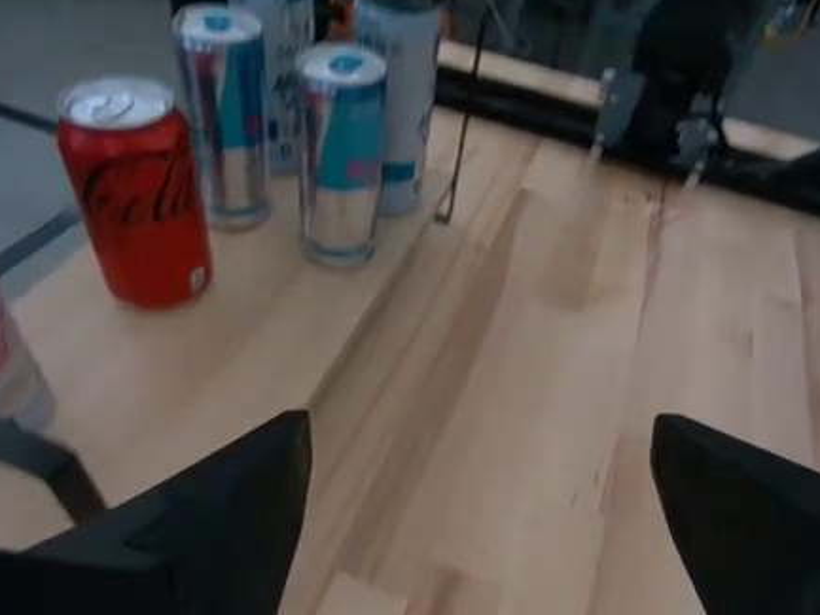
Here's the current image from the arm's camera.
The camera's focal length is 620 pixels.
Operator: The red can at 124,127: how far above or below the gripper axis, as the wrist camera sees it?
Robot: up by 5.2 cm
Operator: From the jaws, how far left or right is the red can at 124,127?
Robot: left by 16.7 cm
Operator: How far past the fingertips, in the pointing direction, is the red can at 124,127?
Robot: roughly 22.0 cm
